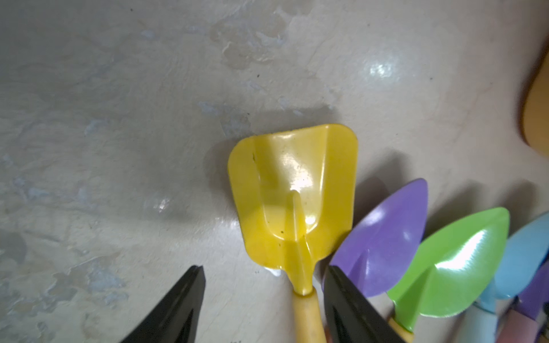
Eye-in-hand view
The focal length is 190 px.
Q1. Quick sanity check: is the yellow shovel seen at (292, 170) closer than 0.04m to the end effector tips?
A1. Nope

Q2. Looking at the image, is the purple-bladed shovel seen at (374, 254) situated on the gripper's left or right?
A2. Right

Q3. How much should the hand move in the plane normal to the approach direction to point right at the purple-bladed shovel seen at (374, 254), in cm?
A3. 8.1cm to the right, 3.0cm down

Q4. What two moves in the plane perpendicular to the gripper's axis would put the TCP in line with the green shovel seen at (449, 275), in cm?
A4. 15.0cm to the right, 5.7cm down

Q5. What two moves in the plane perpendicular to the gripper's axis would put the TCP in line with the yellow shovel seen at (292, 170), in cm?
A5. 1.6cm to the right, 3.4cm up

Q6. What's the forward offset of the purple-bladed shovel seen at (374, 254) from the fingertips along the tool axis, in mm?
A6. 37mm

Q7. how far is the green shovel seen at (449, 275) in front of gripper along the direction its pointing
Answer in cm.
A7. 4.0cm

